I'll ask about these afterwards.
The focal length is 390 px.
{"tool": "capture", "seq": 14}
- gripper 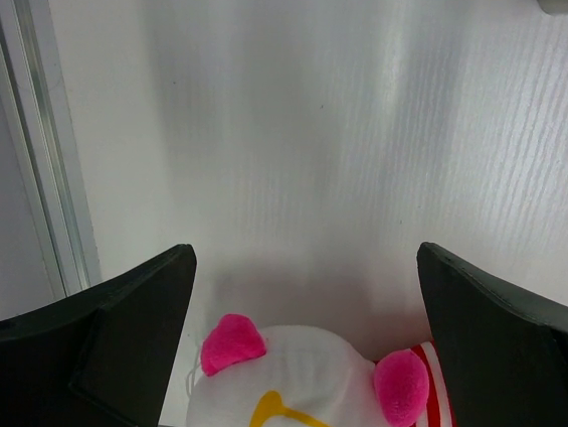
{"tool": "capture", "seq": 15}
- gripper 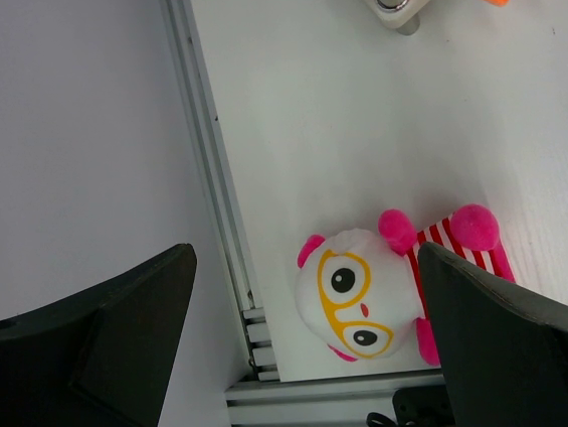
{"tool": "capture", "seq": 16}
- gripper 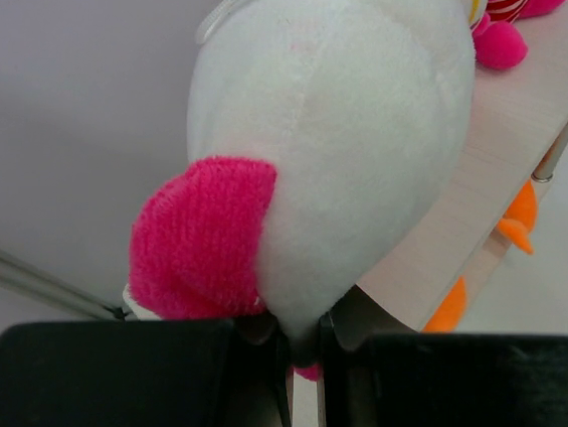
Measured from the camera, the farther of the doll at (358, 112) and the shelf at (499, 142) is the shelf.
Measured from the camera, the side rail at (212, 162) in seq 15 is 508 mm away.
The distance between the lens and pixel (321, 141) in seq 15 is 419 mm.
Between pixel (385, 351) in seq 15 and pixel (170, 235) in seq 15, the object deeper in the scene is pixel (170, 235) in seq 15.
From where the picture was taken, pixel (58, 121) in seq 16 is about 453 mm away.
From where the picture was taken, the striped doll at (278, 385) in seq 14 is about 189 mm away.
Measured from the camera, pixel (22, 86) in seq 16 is 410 mm away.
